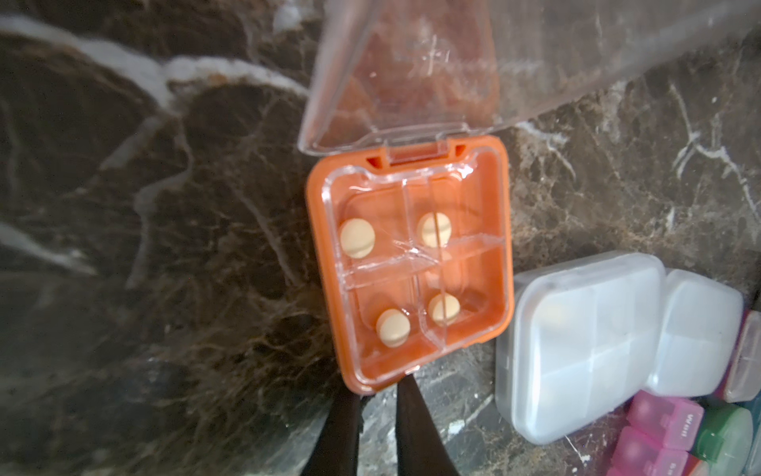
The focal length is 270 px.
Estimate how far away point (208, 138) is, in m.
0.071
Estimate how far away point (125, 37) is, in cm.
6.2
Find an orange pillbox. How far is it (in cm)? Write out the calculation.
Location: (407, 264)
Edge pixels: (401, 148), (440, 356)
Size in the image = √((440 - 401)² + (356 - 148)²) = 212 px
Physical size ≈ 6.4 cm
Distance = focal length × physical size / size in the image = 270 × 6.4 / 212 = 8.2 cm
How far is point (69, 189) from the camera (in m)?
0.062
